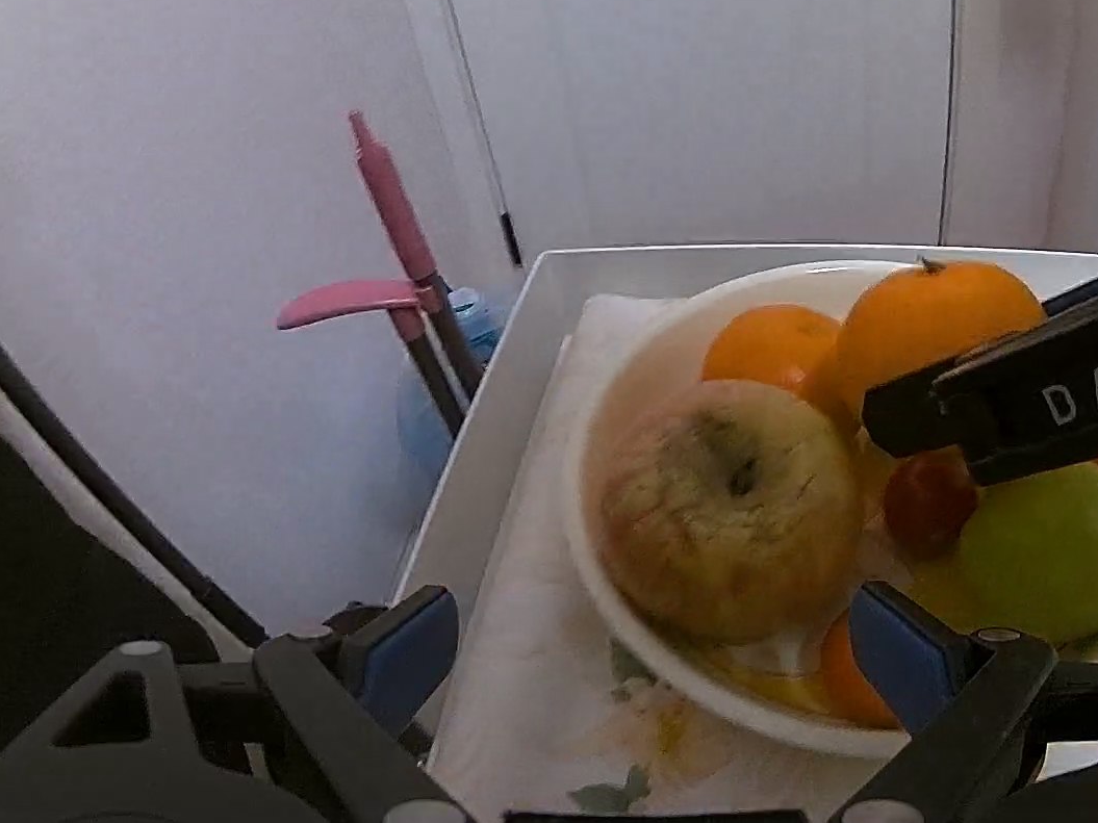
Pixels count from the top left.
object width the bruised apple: 0.069 meters
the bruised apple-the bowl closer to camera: the bruised apple
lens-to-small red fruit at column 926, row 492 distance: 0.210 meters
